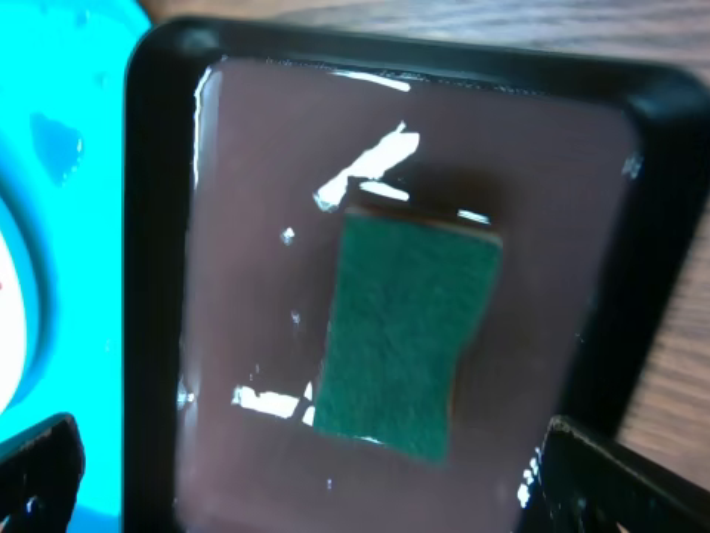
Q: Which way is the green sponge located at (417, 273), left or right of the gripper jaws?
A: right
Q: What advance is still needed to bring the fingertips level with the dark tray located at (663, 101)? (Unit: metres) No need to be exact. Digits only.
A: 0.09
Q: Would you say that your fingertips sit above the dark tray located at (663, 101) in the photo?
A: no
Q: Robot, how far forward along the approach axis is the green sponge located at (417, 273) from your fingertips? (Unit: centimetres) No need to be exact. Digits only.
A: 9
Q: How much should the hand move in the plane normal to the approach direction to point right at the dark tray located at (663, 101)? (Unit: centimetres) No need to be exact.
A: 11 to the right and 6 up
